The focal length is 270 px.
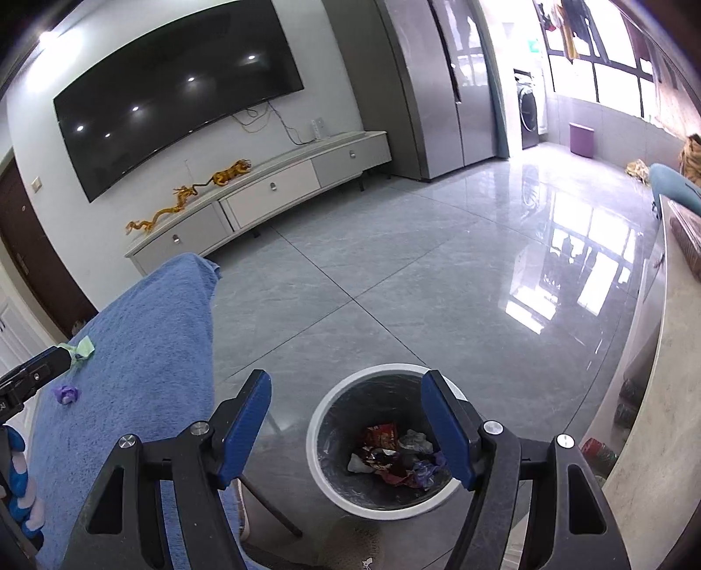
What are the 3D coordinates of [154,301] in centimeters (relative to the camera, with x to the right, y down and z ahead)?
(-34.2, -0.7, 39.2)

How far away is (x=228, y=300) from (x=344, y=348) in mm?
688

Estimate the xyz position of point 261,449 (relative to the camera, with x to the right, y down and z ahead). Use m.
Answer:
(-0.234, 0.397, 0.645)

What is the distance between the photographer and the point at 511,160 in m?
1.792

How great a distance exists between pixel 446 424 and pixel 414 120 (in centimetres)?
178.0

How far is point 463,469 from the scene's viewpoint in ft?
0.220

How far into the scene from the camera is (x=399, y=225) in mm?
1313

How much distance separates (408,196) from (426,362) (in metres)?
1.184

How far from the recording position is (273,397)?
0.765 metres

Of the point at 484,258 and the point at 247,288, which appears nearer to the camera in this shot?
the point at 484,258

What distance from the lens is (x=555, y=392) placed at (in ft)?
1.725

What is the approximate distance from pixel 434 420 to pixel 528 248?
1177 millimetres

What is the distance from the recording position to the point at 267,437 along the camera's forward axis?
667 millimetres

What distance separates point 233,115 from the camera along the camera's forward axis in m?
1.304

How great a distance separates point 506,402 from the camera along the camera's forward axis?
564 mm

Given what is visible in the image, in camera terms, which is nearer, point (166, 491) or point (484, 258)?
point (166, 491)

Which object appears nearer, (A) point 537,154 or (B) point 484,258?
(B) point 484,258

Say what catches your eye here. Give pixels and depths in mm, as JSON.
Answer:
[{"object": "bin", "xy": [381, 438], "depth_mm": 478}]
